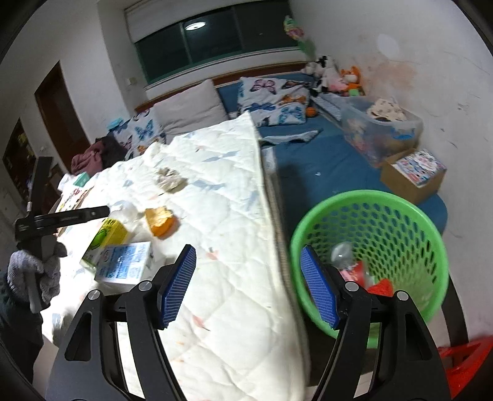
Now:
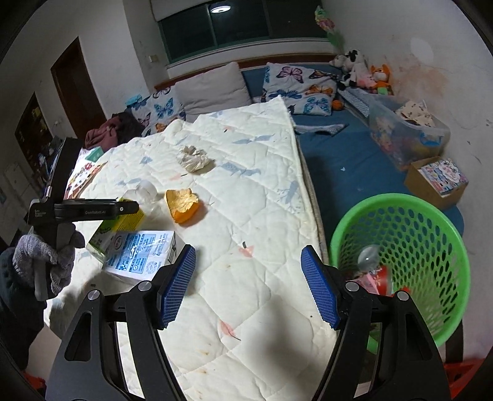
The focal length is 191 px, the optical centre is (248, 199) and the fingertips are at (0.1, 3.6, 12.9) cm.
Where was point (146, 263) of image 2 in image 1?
[129, 269]
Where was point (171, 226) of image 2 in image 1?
[151, 239]
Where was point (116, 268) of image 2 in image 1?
[106, 276]
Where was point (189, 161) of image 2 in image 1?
[164, 182]
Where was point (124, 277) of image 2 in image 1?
[112, 283]
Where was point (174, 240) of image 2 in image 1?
[151, 249]
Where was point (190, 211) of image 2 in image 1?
[165, 225]
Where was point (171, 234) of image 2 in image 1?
[148, 244]
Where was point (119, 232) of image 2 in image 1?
[107, 247]
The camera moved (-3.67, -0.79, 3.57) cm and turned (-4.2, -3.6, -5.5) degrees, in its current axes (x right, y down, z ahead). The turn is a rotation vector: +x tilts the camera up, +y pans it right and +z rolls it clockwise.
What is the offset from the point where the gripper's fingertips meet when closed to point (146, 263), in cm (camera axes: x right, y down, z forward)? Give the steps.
In image 1: (129, 269)
Lens distortion: too large to triangulate
Estimated depth ≈ 17.5 cm
Right of the camera ≈ -10.9 cm
Down from the camera ≈ 6.9 cm
From the fingertips = (right, down, depth) − fingertips = (-10.9, 6.9, 17.5) − (0.1, 3.6, 12.9) = (-11.0, 3.3, 4.6) cm
If I closed now, would that point be between the fingertips? no
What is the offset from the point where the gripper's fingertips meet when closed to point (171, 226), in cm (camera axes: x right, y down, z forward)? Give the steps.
In image 1: (151, 239)
Lens distortion: too large to triangulate
Estimated depth ≈ 27.0 cm
Right of the camera ≈ -11.5 cm
Down from the camera ≈ 4.1 cm
From the fingertips = (right, down, depth) − fingertips = (-11.5, 4.1, 27.0) − (0.1, 3.6, 12.9) = (-11.6, 0.5, 14.1) cm
If I closed now, would that point be between the fingertips? no
